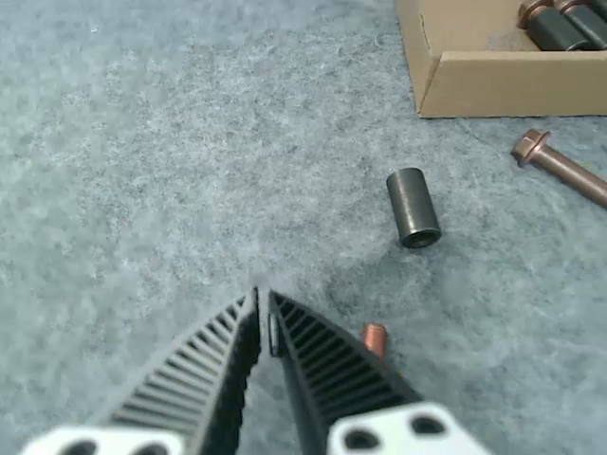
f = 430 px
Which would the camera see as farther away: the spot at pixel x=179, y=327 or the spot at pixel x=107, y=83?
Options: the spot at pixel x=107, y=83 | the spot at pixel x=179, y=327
the spot at pixel x=107, y=83
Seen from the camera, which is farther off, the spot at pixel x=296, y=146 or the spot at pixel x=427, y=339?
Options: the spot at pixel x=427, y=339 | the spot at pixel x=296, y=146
the spot at pixel x=296, y=146
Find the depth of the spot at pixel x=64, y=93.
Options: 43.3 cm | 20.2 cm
20.2 cm
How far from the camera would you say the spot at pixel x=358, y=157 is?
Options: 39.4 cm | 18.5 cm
18.5 cm
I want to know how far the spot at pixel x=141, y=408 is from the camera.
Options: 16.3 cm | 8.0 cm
8.0 cm
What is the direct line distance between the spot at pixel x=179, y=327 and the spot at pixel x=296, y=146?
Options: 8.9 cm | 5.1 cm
8.9 cm
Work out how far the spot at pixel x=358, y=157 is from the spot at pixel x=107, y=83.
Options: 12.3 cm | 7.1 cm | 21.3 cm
12.3 cm
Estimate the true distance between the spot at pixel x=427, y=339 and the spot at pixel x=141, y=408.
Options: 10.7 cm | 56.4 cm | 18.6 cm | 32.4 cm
10.7 cm
